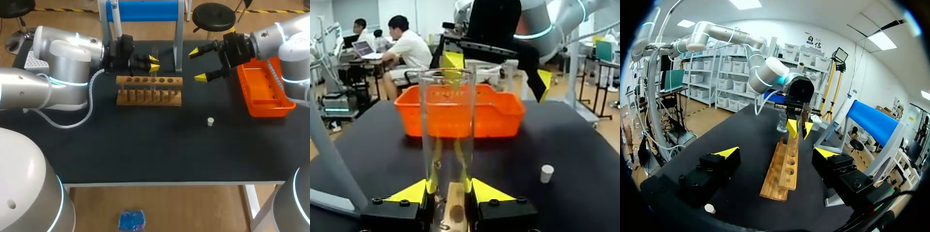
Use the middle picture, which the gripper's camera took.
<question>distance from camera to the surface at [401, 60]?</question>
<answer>Its depth is about 2.31 m.</answer>
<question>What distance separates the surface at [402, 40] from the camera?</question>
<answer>2.13 m, roughly.</answer>
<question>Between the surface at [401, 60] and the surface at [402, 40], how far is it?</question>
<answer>The distance is about 0.27 m.</answer>
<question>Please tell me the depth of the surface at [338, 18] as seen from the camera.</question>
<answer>4.81 m from the camera.</answer>
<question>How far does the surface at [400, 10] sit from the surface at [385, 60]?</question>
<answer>About 3.52 m.</answer>
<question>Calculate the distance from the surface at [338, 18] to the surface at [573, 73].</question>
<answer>Straight line: 6.20 m.</answer>
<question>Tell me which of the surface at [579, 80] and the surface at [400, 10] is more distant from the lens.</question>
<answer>That's the surface at [400, 10].</answer>
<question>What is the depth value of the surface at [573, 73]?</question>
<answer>About 2.20 m from the camera.</answer>
